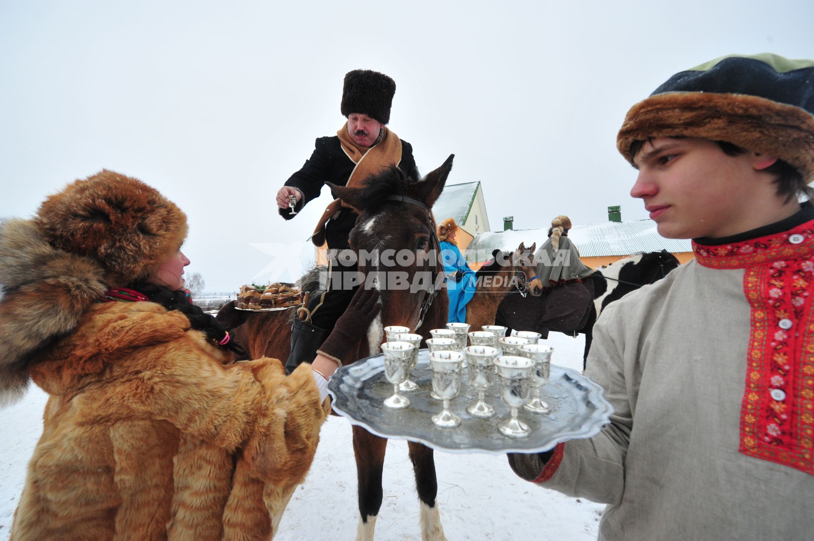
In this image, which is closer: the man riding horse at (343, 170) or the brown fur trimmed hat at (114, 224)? the brown fur trimmed hat
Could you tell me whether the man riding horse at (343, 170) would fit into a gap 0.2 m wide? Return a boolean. false
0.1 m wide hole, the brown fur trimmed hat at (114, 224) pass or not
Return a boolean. false
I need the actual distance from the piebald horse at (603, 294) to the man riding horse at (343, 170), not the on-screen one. 2.82 m
